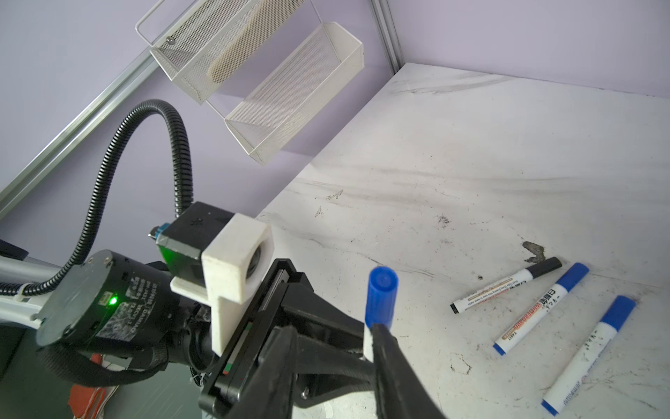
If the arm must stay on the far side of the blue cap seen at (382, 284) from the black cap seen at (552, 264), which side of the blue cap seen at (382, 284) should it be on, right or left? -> left
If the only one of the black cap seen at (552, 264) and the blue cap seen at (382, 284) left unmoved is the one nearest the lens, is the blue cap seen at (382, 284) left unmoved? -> yes
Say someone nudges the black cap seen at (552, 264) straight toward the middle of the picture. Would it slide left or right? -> left
